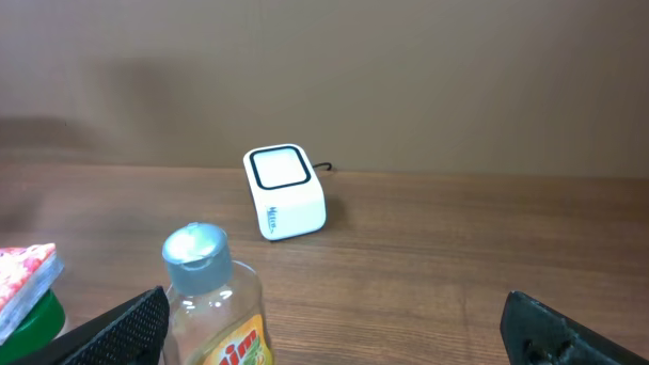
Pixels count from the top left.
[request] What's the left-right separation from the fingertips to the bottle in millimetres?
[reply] For the bottle: 61 millimetres to the left.
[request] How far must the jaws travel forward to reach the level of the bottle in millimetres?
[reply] About 57 millimetres.
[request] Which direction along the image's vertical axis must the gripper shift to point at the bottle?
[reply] Down, in the image.
